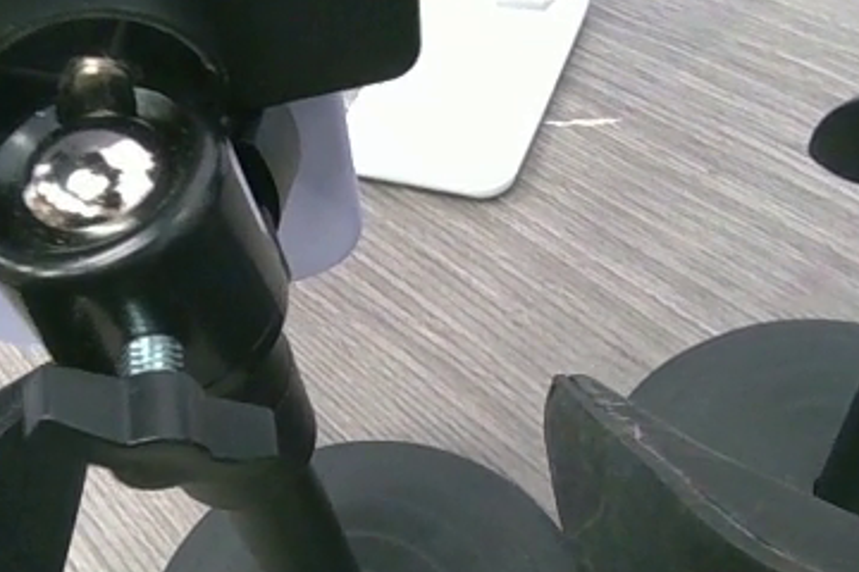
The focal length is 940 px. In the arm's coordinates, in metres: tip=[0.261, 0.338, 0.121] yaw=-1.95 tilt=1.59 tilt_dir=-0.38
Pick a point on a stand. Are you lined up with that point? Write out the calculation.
Stand: at (292, 515)
Spot straight below the gripper: (313, 399)
Offset right in the picture ≈ -0.006 m
Offset up in the picture ≈ -0.012 m
Picture right, in the arm's axes = (cos(yaw), sin(yaw)) = (cos(-1.95), sin(-1.95)) = (-0.370, -0.929)
Picture up, in the arm's axes = (-sin(yaw), cos(yaw)) = (0.929, -0.370)
Move = offset right × picture right + offset up × picture up = -0.006 × (-0.370, -0.929) + (-0.012) × (0.929, -0.370) = (-0.009, 0.010) m
Goal = tip + move = (0.261, 0.338) + (-0.009, 0.010) = (0.252, 0.348) m
Distance to move = √((-0.009)² + 0.010²) = 0.013 m
Lined up (within 0.02 m)? 0.013 < 0.02, so yes
